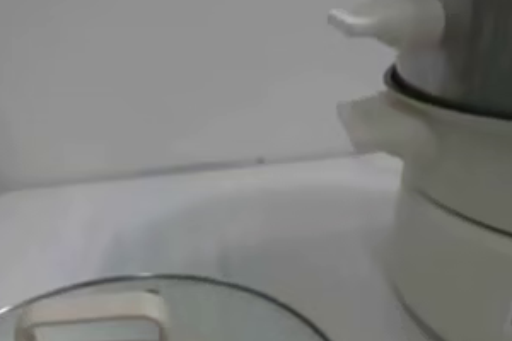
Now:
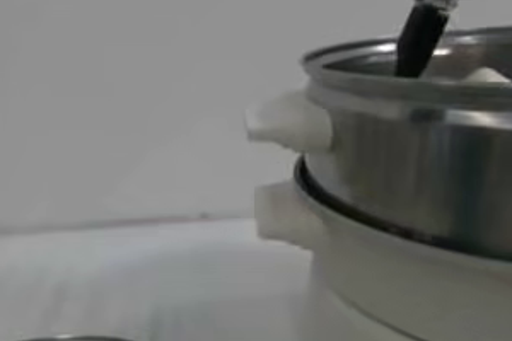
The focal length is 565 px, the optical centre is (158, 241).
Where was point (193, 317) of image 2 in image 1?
[263, 254]
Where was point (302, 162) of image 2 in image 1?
[395, 72]
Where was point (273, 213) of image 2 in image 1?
[366, 126]
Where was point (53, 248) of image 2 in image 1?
[107, 194]
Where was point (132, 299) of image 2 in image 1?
[195, 238]
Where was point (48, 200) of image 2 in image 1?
[98, 147]
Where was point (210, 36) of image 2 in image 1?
out of view
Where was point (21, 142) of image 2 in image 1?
[69, 87]
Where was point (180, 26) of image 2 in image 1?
out of view
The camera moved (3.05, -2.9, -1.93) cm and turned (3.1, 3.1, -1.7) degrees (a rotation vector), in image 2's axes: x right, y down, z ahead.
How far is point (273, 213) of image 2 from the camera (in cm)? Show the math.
In image 1: (366, 126)
Lens distortion: small
Corrected for the turn = (366, 126) rotated by (-3.1, -3.1, 1.7) degrees = (333, 165)
Disparity in x = 333 - 273 = 60 px
Pixels from centre = 333 - 158 = 175 px
Depth = (focal length * move right - pixels from centre * move ahead) / disparity = (565 * 3.05 - 175 * (-1.93)) / 60 = (1723.25 - (-337.75)) / 60 = 2061 / 60 = 34.4 cm
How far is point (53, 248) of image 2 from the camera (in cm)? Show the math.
In image 1: (107, 194)
Lens distortion: small
Corrected for the turn = (107, 194) rotated by (-3.1, -3.1, 1.7) degrees = (77, 223)
Disparity in y = 223 - 248 = -25 px
Pixels from centre = 223 - 241 = -18 px
Depth = (focal length * move down - pixels from centre * move ahead) / disparity = (565 * (-2.9) - (-18) * (-1.93)) / (-25) = (-1638.5 - 34.74) / (-25) = -1673.24 / (-25) = 66.9 cm
